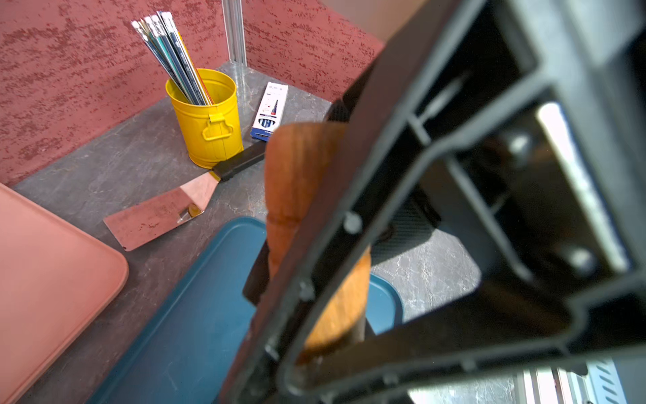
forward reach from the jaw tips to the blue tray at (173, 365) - 2.9 in.
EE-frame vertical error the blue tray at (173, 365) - Down 6.2 in.
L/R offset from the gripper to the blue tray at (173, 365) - Left 5.9 in.
